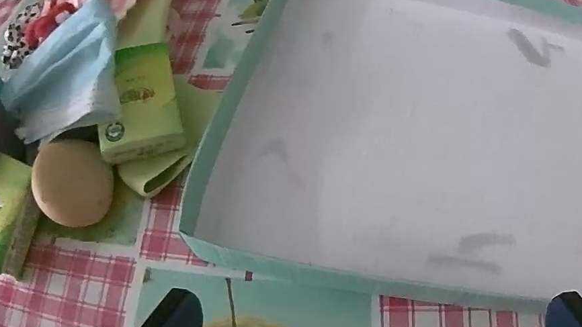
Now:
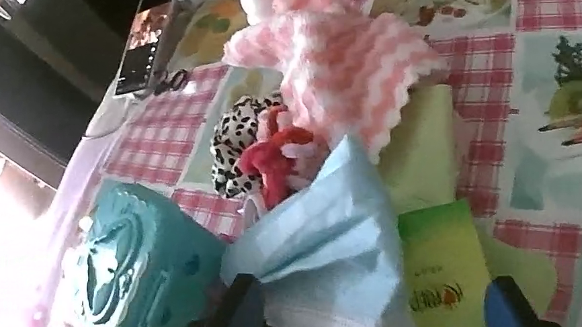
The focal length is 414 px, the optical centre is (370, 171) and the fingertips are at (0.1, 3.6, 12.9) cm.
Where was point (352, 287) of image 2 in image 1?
[83, 72]
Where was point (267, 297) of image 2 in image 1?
[28, 112]
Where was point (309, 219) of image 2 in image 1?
[66, 31]
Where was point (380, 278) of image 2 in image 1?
[101, 58]
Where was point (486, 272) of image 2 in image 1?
[173, 90]
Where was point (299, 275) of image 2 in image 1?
[52, 75]
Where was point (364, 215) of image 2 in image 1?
[98, 22]
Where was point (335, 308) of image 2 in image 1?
[71, 91]
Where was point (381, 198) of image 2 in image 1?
[110, 14]
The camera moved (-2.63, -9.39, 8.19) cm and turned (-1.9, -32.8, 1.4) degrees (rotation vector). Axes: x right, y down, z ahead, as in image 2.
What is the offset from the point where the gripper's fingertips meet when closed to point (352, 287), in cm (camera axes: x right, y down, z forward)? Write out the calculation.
In image 1: (83, 72)
Lens distortion: too large to triangulate
Depth by eye ≈ 13.6 cm
Right of the camera = (x − centre x) × depth / focal length = (352 − 370) × 13.6 / 414 = -0.6 cm
Down from the camera = (y − centre y) × depth / focal length = (287 − 171) × 13.6 / 414 = 3.8 cm
From the fingertips = (right, down, depth) − fingertips = (-0.6, 3.8, 13.6) − (0.1, 3.6, 12.9) = (-0.7, 0.2, 0.7) cm
Would closing now pinch that exact spot? maybe
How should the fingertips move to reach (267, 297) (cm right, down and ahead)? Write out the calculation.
In image 1: (28, 112)
Lens distortion: too large to triangulate
Depth by eye ≈ 17.4 cm
Right of the camera ≈ -4.6 cm
Down from the camera ≈ 5.6 cm
From the fingertips = (right, down, depth) − fingertips = (-4.6, 5.6, 17.4) − (0.1, 3.6, 12.9) = (-4.7, 2.0, 4.5) cm
Would closing now pinch that exact spot? no
